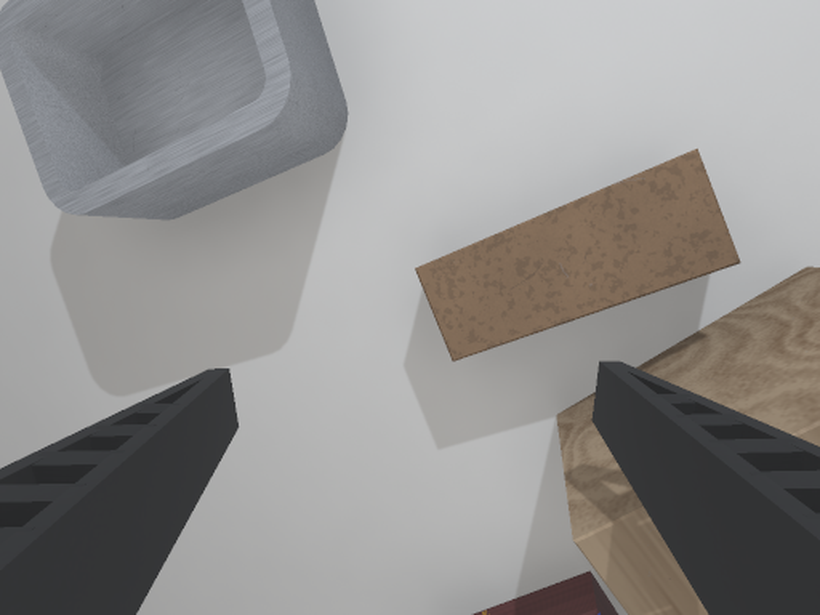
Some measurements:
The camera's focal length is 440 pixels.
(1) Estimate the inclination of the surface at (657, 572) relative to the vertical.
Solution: 90 deg
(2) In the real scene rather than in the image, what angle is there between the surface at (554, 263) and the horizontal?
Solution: 0 deg
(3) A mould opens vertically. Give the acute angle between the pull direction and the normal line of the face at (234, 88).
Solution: 0 deg
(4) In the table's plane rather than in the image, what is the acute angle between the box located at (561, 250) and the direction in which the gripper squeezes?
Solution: 22 deg
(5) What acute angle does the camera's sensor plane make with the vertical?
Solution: 72 deg
